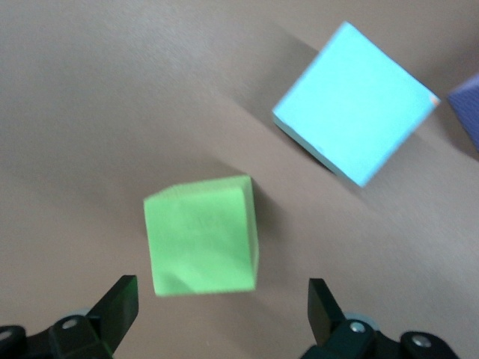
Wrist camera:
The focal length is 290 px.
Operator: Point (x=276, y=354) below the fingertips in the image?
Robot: yes
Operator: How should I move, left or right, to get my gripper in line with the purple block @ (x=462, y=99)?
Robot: right
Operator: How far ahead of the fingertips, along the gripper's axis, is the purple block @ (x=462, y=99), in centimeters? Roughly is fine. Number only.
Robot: 3
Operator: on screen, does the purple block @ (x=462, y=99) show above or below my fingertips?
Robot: above
